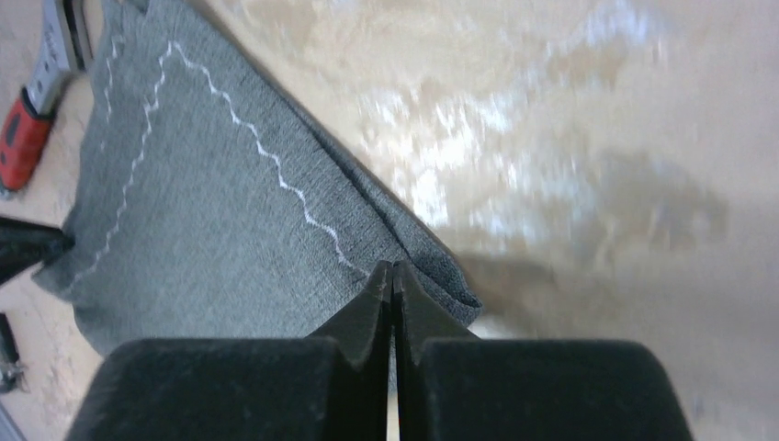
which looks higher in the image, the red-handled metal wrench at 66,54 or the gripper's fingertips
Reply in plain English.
The red-handled metal wrench at 66,54 is higher in the image.
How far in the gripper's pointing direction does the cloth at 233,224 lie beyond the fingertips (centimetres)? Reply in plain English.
Measured along the approach axis, the fingertips are short of the cloth at 233,224 by 5.0 cm.
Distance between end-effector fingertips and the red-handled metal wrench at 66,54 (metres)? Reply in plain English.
Straight-line range from the fingertips to the red-handled metal wrench at 66,54: 0.263 m.
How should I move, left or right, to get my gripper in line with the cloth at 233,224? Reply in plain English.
The side of the gripper that the cloth at 233,224 is on is the left.
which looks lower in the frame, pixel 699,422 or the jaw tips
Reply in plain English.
In the frame, pixel 699,422 appears lower than the jaw tips.
